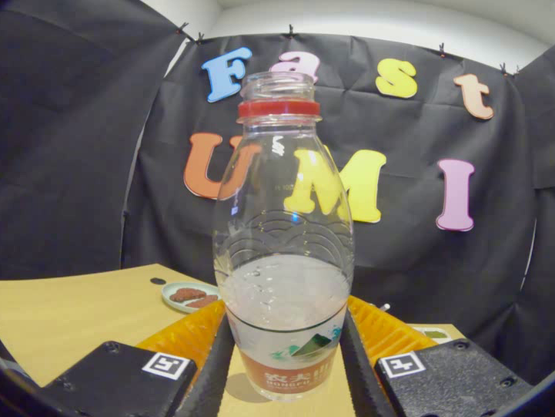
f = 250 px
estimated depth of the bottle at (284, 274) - 4 inches
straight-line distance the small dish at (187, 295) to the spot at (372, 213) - 25 inches
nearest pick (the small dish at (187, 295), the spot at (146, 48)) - The small dish at (187, 295)
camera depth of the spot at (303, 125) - 4 inches
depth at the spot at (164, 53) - 45 inches
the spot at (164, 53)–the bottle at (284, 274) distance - 65 inches
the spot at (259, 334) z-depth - 4 inches
